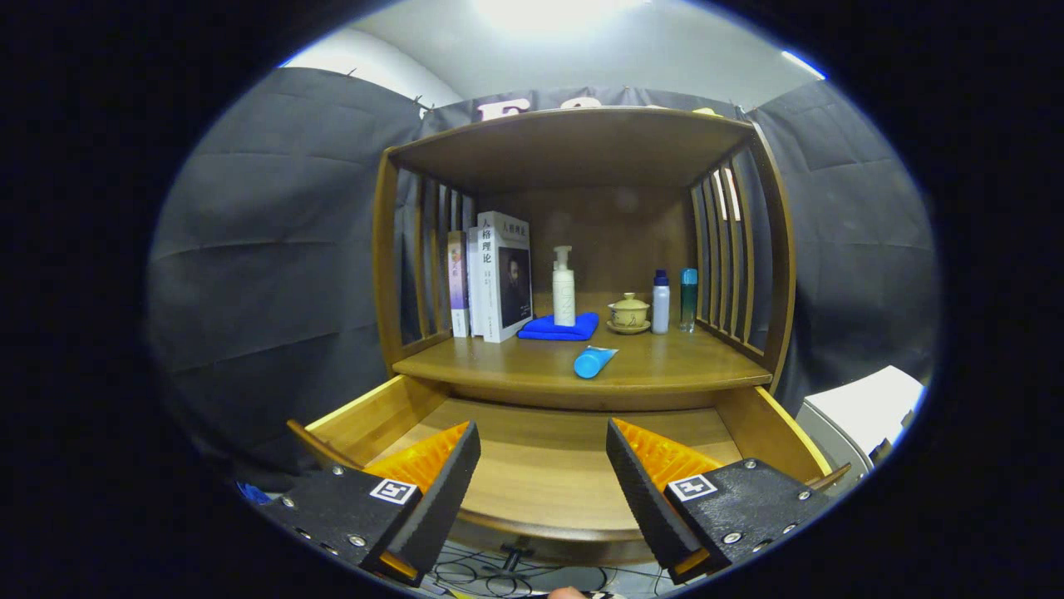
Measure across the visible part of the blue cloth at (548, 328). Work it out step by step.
True size ≈ 14.5 cm
Edges: (521, 330), (596, 326)
Size in pixels = √((596 − 521)² + (330 − 326)²) = 75 px
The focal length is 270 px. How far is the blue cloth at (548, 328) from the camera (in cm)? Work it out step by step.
Distance = focal length × true size ÷ size in pixels = 270 × 14.5 ÷ 75 = 52.2 cm
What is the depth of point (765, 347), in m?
0.258
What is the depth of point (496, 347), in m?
0.457
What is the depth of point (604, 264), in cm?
61.8
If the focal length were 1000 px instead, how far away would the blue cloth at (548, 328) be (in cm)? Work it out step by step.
Distance = focal length × true size ÷ size in pixels = 1000 × 14.5 ÷ 75 = 193.3 cm
